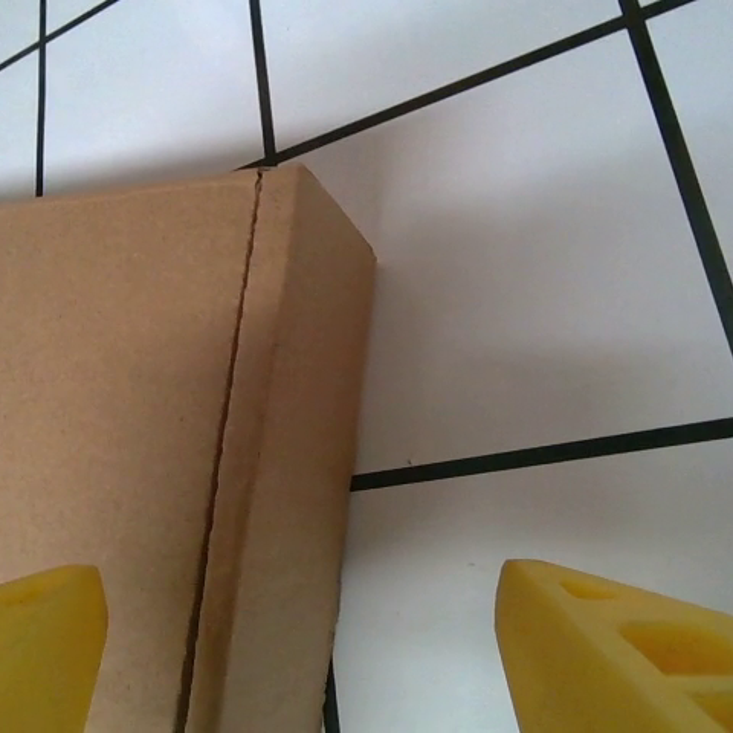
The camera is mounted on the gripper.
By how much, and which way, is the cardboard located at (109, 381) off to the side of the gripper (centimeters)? 3.9 left
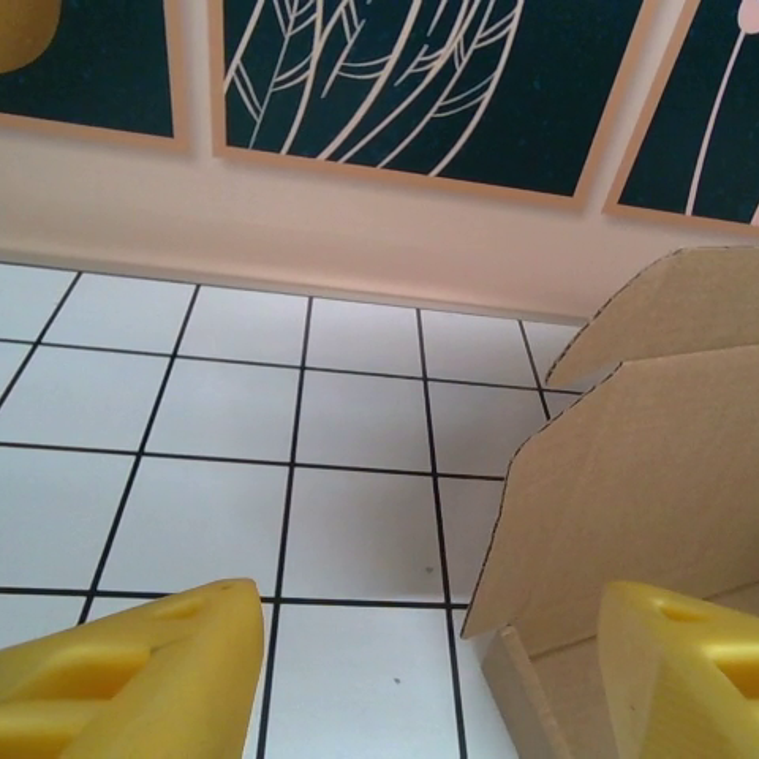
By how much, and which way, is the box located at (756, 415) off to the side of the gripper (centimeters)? 14.2 right
